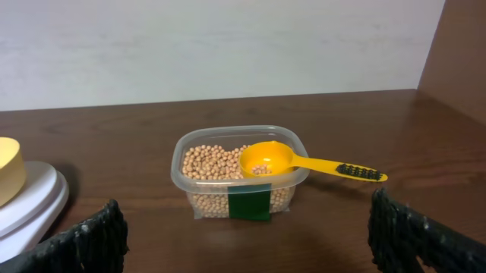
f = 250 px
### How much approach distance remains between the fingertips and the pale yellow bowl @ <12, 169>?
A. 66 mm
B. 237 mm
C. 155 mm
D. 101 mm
C

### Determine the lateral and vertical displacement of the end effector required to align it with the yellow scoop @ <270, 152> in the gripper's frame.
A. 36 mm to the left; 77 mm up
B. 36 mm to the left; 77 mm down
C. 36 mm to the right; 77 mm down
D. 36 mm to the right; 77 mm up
C

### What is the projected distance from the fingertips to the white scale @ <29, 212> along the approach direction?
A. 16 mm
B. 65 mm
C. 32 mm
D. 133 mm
D

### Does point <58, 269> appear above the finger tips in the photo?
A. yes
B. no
B

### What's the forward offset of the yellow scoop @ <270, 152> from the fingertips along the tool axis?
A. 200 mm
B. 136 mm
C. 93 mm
A

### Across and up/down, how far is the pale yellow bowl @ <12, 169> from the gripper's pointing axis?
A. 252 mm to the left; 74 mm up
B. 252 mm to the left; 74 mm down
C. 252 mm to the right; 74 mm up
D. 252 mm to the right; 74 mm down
B

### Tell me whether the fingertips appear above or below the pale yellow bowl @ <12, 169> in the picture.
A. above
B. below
B

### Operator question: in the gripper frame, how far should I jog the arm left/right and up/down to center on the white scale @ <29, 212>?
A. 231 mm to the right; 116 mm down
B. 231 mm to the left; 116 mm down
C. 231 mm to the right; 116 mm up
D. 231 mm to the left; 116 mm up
B

